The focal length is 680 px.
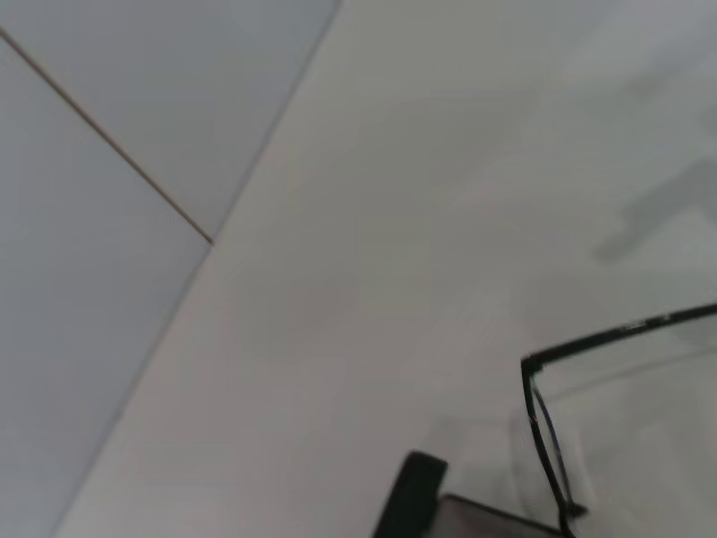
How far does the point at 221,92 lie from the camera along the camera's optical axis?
1.645 ft

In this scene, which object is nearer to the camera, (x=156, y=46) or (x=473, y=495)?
(x=473, y=495)

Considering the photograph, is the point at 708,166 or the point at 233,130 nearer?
the point at 708,166

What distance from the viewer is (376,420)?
0.362 m

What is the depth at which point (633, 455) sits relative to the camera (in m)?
0.298

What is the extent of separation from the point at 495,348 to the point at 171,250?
0.771ft

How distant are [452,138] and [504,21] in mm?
115

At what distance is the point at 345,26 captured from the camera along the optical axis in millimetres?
599

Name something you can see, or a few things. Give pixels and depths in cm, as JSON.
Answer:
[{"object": "white tiled wall", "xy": [102, 135], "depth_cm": 42.1}]

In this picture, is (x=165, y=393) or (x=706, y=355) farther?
(x=165, y=393)

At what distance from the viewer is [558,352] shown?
338 mm

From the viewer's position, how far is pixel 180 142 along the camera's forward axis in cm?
47.2

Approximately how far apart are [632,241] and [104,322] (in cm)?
31.2

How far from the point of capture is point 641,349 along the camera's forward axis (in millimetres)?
323

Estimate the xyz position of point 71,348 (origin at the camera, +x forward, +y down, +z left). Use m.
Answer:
(0.411, 0.045, 0.167)

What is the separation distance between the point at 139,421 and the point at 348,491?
0.527ft

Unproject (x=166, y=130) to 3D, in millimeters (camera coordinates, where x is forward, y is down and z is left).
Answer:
(461, -95, 124)

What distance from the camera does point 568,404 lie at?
1.059 ft
